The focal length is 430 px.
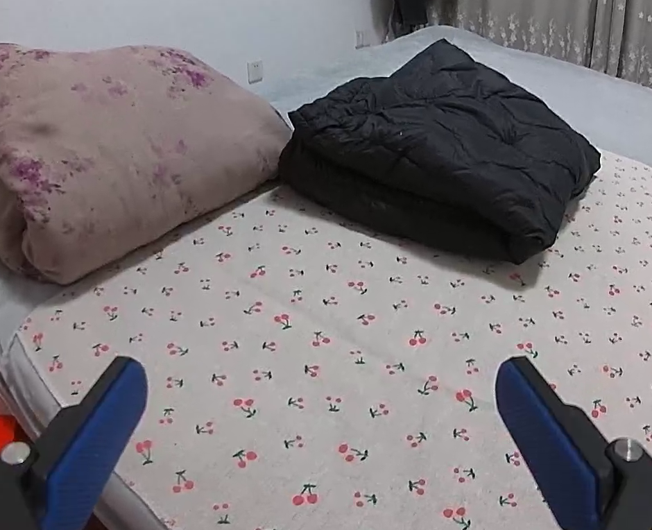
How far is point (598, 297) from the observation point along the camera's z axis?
0.30 m

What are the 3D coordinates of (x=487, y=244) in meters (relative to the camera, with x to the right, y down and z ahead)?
(0.137, -0.017, 0.344)

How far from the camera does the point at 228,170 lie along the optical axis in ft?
1.28

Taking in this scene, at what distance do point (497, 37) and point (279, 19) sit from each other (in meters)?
1.33

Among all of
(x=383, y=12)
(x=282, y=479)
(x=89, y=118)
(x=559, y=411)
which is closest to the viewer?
(x=559, y=411)

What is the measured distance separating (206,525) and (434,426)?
5.35 inches

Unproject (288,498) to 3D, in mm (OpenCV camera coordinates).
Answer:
(-19, 120, 195)

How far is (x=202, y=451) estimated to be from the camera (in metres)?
0.21

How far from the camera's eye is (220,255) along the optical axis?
352mm

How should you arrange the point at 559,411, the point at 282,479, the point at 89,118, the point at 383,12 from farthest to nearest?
the point at 383,12 → the point at 89,118 → the point at 282,479 → the point at 559,411

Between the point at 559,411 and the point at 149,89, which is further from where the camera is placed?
the point at 149,89

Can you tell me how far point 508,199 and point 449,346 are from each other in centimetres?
14.6

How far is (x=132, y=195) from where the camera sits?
32.2cm

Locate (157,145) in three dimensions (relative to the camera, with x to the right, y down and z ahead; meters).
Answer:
(-0.146, -0.102, 0.337)

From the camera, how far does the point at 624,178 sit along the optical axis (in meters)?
0.48

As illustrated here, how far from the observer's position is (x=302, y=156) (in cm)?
42.9

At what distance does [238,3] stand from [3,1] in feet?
2.83

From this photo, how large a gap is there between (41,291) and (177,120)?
7.64 inches

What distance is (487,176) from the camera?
0.35 meters

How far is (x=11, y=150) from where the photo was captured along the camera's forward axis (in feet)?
0.84

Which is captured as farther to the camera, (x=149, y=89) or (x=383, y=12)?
(x=383, y=12)

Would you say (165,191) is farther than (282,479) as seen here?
Yes

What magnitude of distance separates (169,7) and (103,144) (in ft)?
3.72
